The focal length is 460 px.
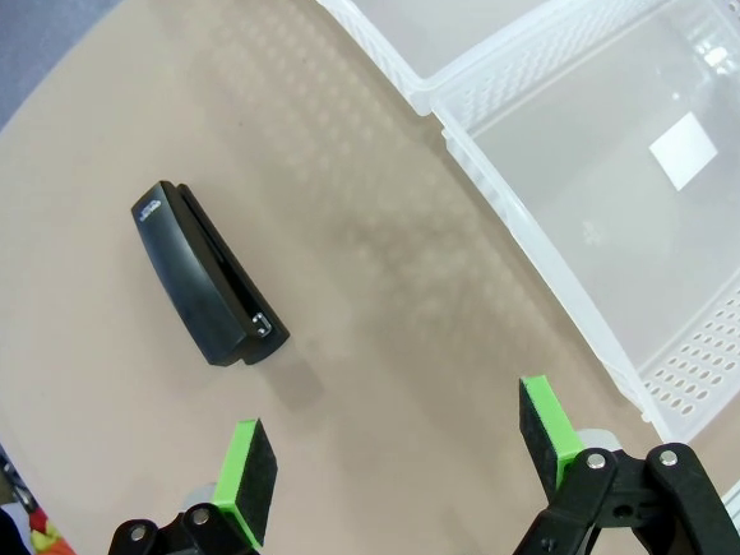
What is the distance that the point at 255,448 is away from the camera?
0.122 meters

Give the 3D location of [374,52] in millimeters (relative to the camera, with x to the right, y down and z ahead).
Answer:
(2, -113, 214)

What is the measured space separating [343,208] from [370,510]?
19.2 centimetres

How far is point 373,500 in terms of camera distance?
0.272 meters

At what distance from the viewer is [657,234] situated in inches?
9.99

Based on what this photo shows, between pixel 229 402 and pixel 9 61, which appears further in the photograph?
pixel 9 61

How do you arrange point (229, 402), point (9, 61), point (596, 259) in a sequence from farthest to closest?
point (9, 61), point (229, 402), point (596, 259)

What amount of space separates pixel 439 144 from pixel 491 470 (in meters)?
0.202

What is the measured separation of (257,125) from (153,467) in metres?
0.245

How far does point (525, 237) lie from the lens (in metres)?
0.195

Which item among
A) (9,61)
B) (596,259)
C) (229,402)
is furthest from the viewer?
(9,61)

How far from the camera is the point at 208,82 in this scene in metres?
0.279

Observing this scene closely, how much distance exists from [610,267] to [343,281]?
163mm

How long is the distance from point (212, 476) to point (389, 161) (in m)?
0.236

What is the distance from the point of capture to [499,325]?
10.41 inches

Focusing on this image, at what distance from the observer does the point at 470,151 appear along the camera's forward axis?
0.634 ft

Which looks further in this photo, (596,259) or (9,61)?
(9,61)

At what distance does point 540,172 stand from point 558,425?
0.192 m

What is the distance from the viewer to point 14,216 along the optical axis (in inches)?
11.62

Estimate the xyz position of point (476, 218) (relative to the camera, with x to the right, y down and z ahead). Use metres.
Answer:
(0.062, -0.034, 0.265)

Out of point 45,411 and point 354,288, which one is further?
point 45,411

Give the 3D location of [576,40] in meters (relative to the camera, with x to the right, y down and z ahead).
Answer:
(0.121, -0.140, 0.230)

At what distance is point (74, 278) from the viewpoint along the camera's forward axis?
289mm
